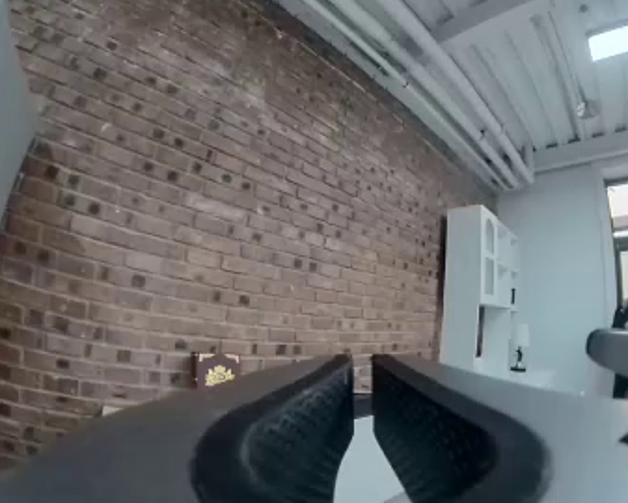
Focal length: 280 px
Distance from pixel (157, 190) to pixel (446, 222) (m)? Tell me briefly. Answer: My estimate is 1.80 m.
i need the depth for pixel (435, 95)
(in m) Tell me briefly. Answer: The depth is 1.45 m.
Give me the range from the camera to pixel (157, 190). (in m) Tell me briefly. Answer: Roughly 0.85 m from the viewpoint.
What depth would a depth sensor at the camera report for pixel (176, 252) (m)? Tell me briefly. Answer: 0.89 m, roughly.
